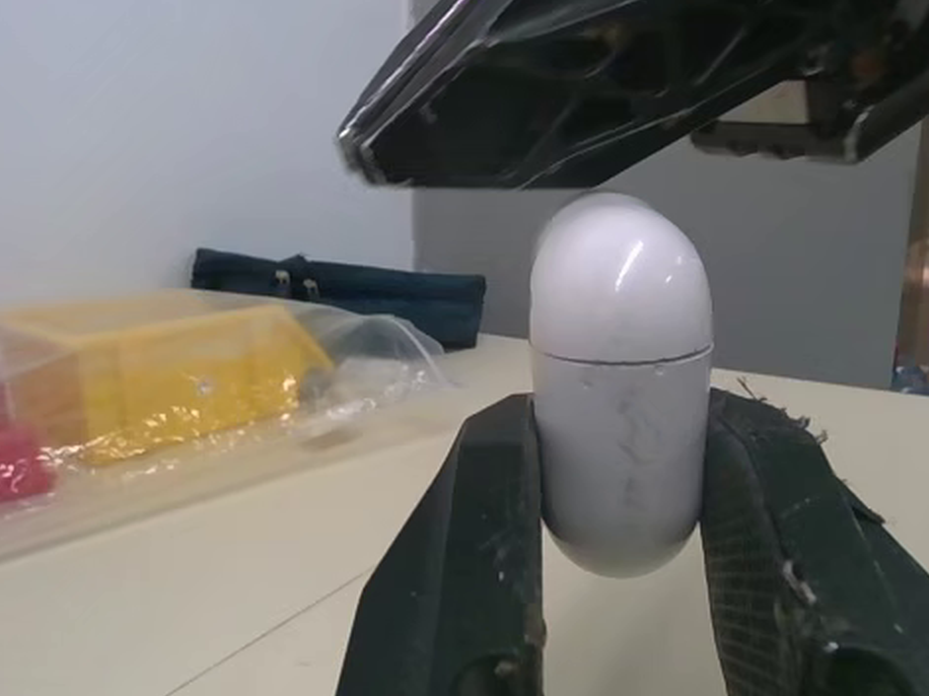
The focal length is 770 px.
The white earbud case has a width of 1.9 cm.
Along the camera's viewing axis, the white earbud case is 8.0 cm out.
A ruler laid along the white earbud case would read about 4.3 cm.
